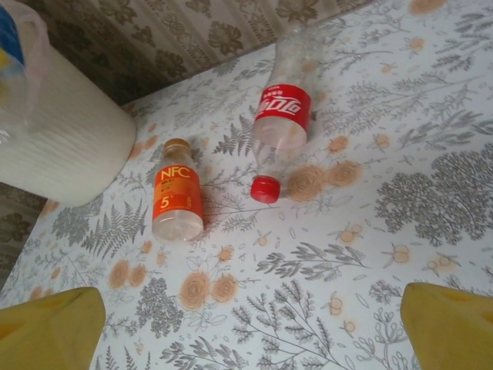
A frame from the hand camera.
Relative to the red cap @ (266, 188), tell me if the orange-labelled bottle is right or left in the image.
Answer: Left.
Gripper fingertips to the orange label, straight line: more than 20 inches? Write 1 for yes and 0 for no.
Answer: 0
